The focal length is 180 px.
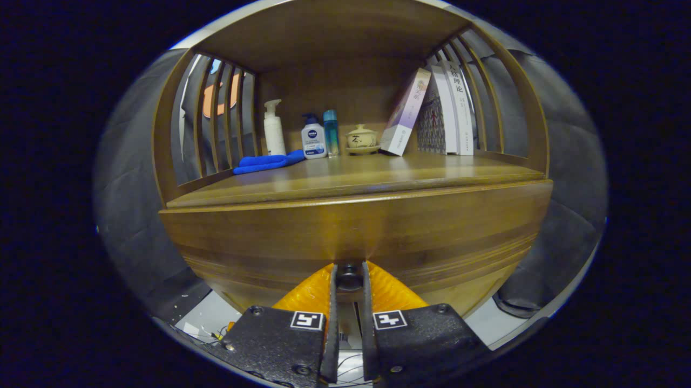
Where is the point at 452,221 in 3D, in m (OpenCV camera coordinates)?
(0.091, 0.021, 0.139)

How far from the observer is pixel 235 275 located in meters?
0.168

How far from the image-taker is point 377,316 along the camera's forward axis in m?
0.070

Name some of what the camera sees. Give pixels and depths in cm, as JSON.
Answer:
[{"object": "plain wooden back panel", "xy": [334, 91], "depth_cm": 39.8}]

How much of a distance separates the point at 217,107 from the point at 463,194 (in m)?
0.459

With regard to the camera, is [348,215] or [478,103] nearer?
[348,215]

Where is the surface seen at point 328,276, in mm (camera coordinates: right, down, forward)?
(-18, 70, 130)

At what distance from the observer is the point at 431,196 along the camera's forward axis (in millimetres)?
132

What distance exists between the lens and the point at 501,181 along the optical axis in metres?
0.136

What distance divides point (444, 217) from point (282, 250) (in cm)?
15.1

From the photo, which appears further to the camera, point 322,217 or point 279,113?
point 279,113

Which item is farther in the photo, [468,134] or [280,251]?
[468,134]

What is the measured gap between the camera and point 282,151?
0.394m

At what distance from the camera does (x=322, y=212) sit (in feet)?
0.451

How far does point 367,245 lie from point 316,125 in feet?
1.251

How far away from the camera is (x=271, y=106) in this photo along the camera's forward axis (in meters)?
0.349

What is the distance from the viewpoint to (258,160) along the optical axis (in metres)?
0.337

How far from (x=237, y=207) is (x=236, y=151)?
0.299 metres
